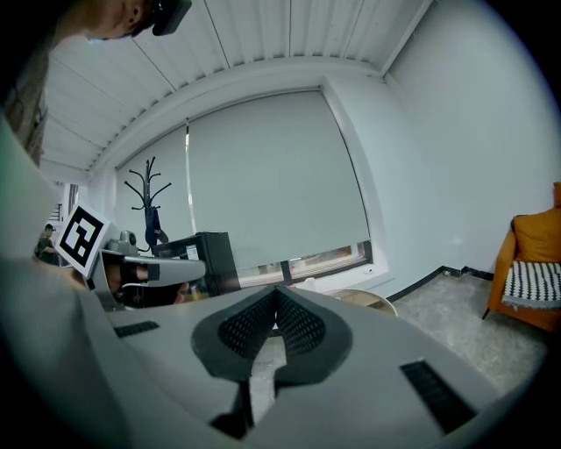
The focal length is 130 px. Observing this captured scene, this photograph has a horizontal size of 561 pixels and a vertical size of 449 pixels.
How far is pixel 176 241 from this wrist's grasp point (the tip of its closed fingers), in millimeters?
799

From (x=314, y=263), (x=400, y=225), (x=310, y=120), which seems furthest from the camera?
(x=314, y=263)

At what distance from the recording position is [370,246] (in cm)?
123.3

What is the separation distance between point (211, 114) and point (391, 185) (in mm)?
2126

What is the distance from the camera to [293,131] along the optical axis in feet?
4.007

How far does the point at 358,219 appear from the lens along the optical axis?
118.9 centimetres

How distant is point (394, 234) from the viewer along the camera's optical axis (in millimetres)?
978

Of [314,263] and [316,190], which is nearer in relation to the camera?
[316,190]

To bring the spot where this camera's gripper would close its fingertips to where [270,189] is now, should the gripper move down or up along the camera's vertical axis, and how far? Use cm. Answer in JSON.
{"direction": "up", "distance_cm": 36.2}

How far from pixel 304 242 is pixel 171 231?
1.458 meters

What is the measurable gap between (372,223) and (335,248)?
17.57 inches

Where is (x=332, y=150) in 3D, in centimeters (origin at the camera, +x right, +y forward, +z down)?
(53.4, 120.8, -74.3)

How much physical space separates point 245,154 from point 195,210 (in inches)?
30.11

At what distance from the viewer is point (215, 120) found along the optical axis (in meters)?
1.249

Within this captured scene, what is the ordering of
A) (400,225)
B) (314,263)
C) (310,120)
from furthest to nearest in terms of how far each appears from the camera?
(314,263) → (310,120) → (400,225)

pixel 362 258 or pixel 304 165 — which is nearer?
pixel 304 165

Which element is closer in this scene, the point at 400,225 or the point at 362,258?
the point at 400,225

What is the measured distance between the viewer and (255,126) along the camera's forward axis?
123.3cm

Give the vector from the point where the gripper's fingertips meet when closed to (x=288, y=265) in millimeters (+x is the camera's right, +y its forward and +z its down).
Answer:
(88, 1144, 359)

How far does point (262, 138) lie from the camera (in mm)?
1228

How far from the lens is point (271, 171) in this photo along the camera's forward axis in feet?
3.997

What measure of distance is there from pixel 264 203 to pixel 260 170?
331 millimetres

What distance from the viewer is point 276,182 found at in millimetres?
1215

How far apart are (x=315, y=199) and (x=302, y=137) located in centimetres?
67.1

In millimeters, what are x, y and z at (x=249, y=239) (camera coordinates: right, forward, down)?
(-290, 1214, 159)

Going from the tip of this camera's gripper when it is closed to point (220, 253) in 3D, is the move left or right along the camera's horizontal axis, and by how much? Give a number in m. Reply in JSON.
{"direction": "left", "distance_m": 0.391}

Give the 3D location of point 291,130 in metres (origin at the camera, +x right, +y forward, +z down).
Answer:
(0.115, 1.222, -0.971)
